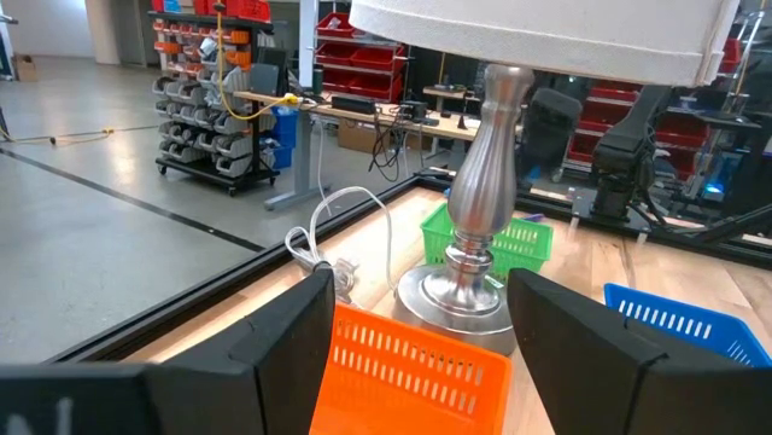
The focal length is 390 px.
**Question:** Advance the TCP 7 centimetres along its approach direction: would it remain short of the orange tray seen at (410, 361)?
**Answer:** yep

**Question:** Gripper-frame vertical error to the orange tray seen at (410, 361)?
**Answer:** 14.5 centimetres down

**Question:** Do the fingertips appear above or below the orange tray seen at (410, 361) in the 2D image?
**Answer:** above

